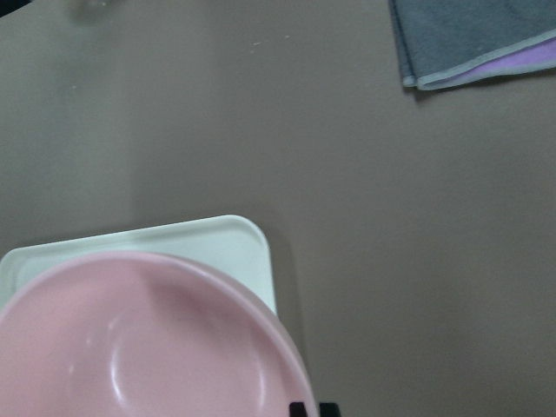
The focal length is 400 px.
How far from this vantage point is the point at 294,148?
33.4 cm

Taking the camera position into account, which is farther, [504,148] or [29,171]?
[29,171]

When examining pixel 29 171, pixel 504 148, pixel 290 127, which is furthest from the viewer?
pixel 29 171

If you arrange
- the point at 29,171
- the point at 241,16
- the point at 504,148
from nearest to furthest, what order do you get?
1. the point at 504,148
2. the point at 241,16
3. the point at 29,171

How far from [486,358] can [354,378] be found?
92 mm

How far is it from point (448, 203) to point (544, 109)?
90mm

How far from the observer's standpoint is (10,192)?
440mm

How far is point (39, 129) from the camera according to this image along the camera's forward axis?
43.5 centimetres

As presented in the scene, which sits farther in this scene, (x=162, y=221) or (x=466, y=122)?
(x=162, y=221)

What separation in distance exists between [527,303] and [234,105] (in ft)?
0.90

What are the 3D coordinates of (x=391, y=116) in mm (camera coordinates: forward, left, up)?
(310, -87, 70)

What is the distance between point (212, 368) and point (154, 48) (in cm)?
31.8

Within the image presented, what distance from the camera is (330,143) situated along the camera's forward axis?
324 millimetres

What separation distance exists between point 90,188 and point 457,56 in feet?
1.15

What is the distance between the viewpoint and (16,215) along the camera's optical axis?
43.5cm

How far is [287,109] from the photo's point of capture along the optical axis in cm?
34.0

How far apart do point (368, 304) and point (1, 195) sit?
0.41 metres

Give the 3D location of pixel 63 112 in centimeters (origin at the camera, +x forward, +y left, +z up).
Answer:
(42.5, 22.8, 10.0)

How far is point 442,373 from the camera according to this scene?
0.920 ft

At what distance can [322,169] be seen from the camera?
32.4cm

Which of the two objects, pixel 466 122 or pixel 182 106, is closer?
pixel 466 122

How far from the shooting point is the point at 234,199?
13.68 inches

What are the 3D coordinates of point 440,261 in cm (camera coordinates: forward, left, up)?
(28.8, -11.6, -3.9)
